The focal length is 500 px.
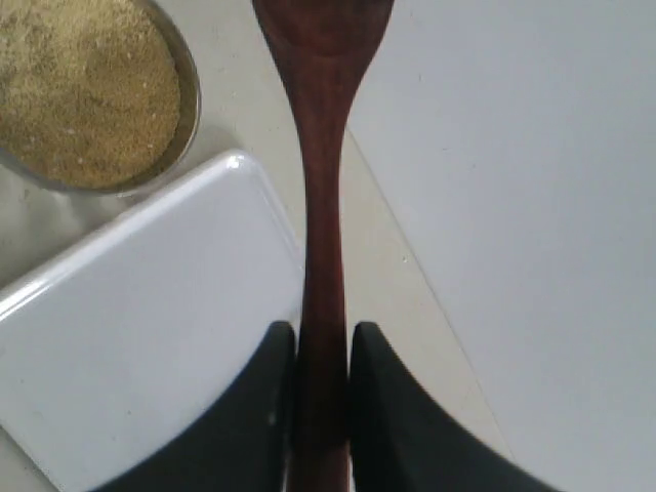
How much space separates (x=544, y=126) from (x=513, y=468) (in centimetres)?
41.0

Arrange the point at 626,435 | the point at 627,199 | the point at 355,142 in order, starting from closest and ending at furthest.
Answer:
the point at 627,199 < the point at 355,142 < the point at 626,435

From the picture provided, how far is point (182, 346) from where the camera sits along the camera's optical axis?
398 millimetres

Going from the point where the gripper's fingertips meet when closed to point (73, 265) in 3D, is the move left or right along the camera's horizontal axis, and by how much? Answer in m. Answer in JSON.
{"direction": "left", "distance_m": 0.168}

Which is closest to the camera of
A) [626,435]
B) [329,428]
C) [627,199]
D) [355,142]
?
[329,428]

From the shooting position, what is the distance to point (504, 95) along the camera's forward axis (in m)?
0.43

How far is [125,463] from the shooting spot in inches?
14.32

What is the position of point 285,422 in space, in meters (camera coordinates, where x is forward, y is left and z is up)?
(0.086, 0.007, -0.034)

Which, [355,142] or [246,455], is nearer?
[246,455]

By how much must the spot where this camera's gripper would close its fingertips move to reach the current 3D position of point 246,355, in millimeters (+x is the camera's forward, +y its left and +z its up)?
(322, 69, -82)

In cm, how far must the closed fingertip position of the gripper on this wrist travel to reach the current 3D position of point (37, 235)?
28.1

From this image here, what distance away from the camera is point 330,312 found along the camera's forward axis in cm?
10.4

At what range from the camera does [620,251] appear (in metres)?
0.46

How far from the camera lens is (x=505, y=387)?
69.8cm

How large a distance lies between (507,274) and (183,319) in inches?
13.79

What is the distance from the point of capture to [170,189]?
0.39 metres

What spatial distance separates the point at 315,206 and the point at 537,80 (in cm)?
35.8

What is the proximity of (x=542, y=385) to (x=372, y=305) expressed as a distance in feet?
0.85

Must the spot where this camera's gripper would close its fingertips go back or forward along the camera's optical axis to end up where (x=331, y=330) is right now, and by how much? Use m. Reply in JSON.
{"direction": "back", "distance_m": 0.017}

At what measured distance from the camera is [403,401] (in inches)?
3.27

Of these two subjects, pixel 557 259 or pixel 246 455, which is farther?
pixel 557 259

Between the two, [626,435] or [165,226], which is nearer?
[165,226]

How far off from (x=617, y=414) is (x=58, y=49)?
2.184 feet

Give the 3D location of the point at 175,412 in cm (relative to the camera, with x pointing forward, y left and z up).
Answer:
(39.3, 11.6, -14.5)

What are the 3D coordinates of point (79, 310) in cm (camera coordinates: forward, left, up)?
(34.5, 16.7, -5.8)

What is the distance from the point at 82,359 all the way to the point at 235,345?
0.12 meters

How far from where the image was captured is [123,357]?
1.198 feet
